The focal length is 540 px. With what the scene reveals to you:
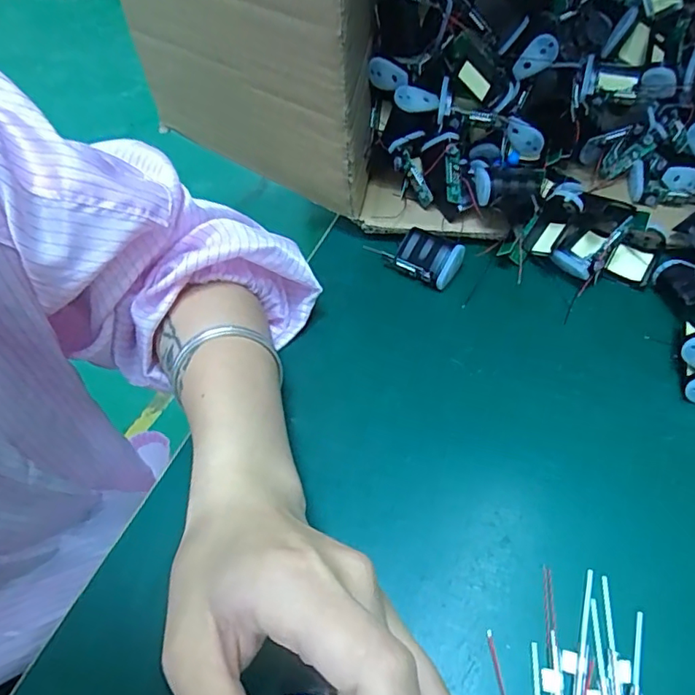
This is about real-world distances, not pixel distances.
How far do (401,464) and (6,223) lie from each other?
0.726ft

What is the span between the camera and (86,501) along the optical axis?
399mm

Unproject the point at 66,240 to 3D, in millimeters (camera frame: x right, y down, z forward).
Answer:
(-130, -50, 267)

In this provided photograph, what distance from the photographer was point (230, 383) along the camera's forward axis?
27.3cm

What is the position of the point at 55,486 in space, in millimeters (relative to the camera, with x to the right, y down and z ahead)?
(-180, 88, 348)

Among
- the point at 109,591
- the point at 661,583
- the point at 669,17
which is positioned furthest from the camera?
the point at 669,17

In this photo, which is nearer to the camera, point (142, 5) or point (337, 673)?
point (337, 673)

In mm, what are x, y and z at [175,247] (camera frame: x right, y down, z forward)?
(-96, -56, 317)

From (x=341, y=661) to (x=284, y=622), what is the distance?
0.02 m

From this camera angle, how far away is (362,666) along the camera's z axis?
0.13 metres

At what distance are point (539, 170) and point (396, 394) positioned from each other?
0.20m

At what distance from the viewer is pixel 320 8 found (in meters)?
0.32

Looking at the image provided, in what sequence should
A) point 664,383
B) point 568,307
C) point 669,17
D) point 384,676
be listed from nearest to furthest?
point 384,676, point 664,383, point 568,307, point 669,17

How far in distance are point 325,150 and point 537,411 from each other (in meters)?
0.23

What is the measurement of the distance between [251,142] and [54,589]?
1.102 feet

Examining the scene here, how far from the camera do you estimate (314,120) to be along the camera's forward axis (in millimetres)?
372

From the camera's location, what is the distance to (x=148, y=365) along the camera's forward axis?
0.33m

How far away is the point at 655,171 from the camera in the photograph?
40.7 cm

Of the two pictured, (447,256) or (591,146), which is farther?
(591,146)

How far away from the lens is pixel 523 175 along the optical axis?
15.14 inches

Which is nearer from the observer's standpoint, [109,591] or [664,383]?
[109,591]

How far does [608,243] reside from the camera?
0.36 meters

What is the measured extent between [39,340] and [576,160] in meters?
0.41
